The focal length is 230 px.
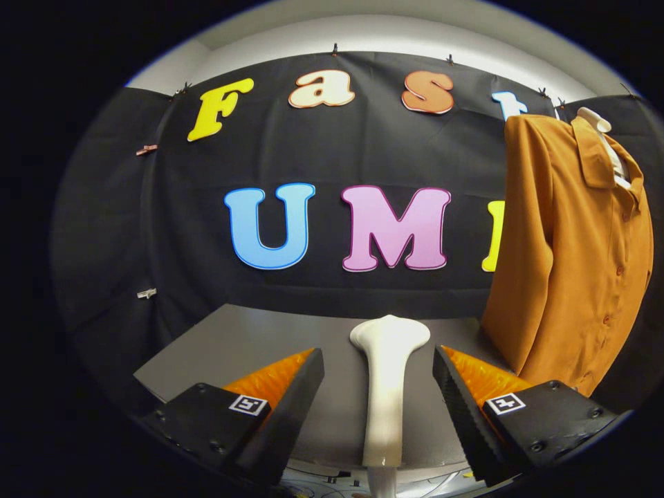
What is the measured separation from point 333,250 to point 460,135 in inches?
26.03

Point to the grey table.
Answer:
(237,346)

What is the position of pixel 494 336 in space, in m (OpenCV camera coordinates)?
(0.229, 0.148, 0.243)

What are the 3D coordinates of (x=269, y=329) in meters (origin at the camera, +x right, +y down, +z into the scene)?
(-0.117, 0.159, 0.368)

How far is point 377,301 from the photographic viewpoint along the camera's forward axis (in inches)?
28.77

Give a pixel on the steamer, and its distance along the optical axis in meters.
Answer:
[387, 387], 0.179 meters

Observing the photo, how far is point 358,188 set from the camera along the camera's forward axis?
68.2 centimetres

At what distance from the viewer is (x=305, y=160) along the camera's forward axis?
68.9cm

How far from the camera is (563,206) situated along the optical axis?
5.66 inches

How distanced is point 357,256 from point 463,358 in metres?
0.620

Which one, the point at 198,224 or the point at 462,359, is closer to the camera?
the point at 462,359

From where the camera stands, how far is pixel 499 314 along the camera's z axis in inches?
9.36

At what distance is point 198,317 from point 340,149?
0.958 meters

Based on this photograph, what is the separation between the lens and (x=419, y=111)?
620 mm

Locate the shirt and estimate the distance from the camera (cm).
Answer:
[569,249], 14.5 cm

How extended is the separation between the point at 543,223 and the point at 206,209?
3.018 feet

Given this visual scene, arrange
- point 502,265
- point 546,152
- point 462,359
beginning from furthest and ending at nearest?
point 502,265, point 546,152, point 462,359

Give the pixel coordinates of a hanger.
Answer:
(598, 121)

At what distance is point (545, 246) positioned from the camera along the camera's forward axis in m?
0.160

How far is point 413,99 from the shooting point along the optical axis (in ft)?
2.008

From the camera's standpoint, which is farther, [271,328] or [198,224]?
[198,224]
